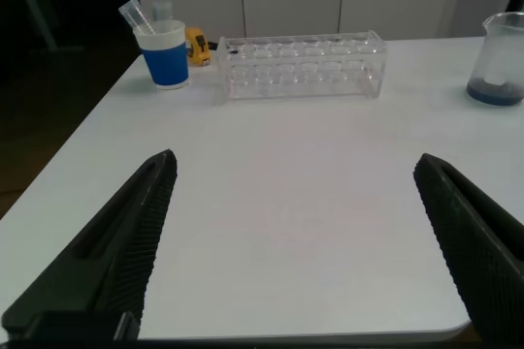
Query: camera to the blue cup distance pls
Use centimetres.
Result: Its depth is about 46.6 cm.
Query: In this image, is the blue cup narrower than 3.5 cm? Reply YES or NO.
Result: NO.
